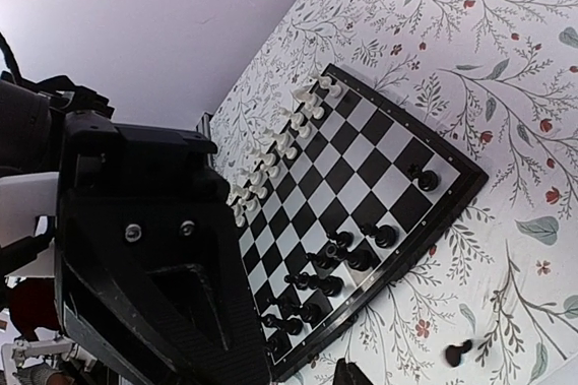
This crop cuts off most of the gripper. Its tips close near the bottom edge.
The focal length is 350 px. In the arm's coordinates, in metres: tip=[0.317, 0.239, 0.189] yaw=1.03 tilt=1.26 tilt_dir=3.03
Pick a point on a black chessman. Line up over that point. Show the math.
Black chessman: pixel (429, 179)
Where the gripper would land: (262, 379)
Offset right in the picture ~ 0.008 m
Offset up in the picture ~ 0.145 m
Picture right, in the arm's axes = (cos(yaw), sin(yaw)) = (cos(1.03), sin(1.03)) = (0.515, 0.857)
Picture up, in the arm's axes = (-sin(yaw), cos(yaw)) = (-0.857, 0.515)
Move = offset right * picture right + offset up * picture up = 0.008 * (0.515, 0.857) + 0.145 * (-0.857, 0.515) = (-0.120, 0.082) m
New position = tip + move = (0.317, 0.239) + (-0.120, 0.082) = (0.197, 0.321) m
Length of the move = sqrt((-0.120)**2 + 0.082**2) = 0.145 m
Lined up before the move (within 0.02 m)? 0.145 >= 0.02, so no
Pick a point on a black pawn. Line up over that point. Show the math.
Black pawn: pixel (361, 259)
Where the gripper would land: (262, 379)
Offset right in the picture ~ -0.074 m (measured in the arm's xy plane; from this camera angle, the point appears right of the landing spot)
Offset up in the picture ~ 0.110 m
Picture right, in the arm's axes = (cos(yaw), sin(yaw)) = (cos(1.03), sin(1.03)) = (0.515, 0.857)
Picture up, in the arm's axes = (-sin(yaw), cos(yaw)) = (-0.857, 0.515)
Move = offset right * picture right + offset up * picture up = -0.074 * (0.515, 0.857) + 0.110 * (-0.857, 0.515) = (-0.132, -0.007) m
New position = tip + move = (0.317, 0.239) + (-0.132, -0.007) = (0.185, 0.232) m
Length of the move = sqrt((-0.132)**2 + (-0.007)**2) = 0.132 m
Lined up before the move (within 0.02 m)? 0.132 >= 0.02, so no
